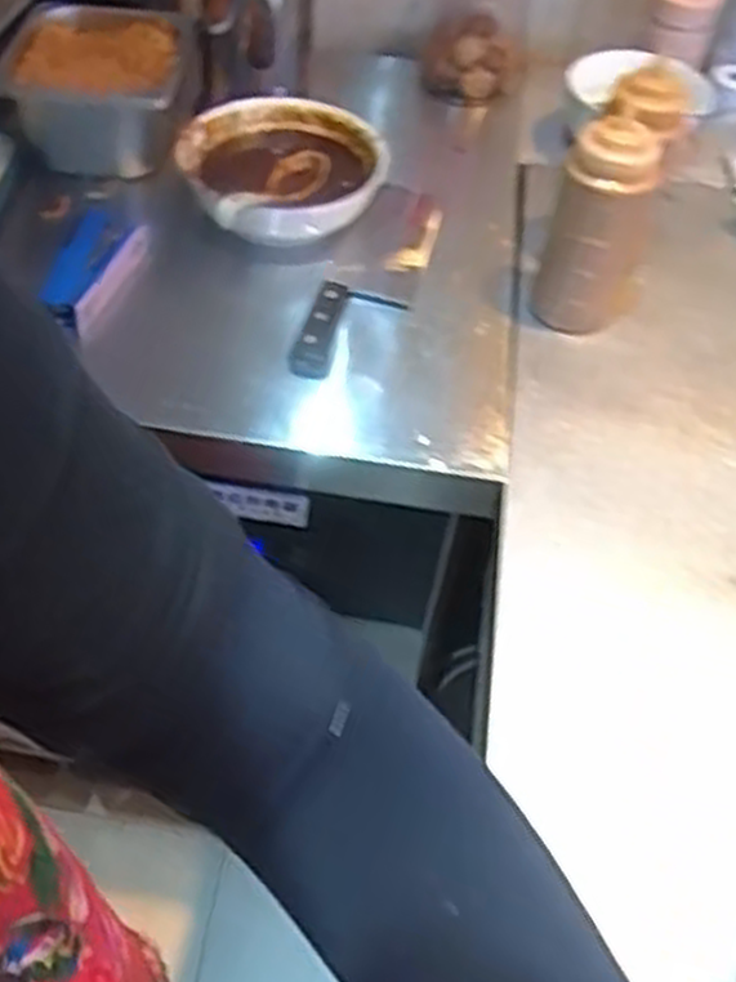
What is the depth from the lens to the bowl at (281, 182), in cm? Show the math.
Edges: (174, 162), (389, 162)
Actual size across the line of sight: about 18.4 cm
Size in pixels = 389 - 174 = 215 px
Focal length: about 1040 px
Depth = focal length * actual size / size in pixels = 1040 * 18.4 / 215 = 89.0 cm
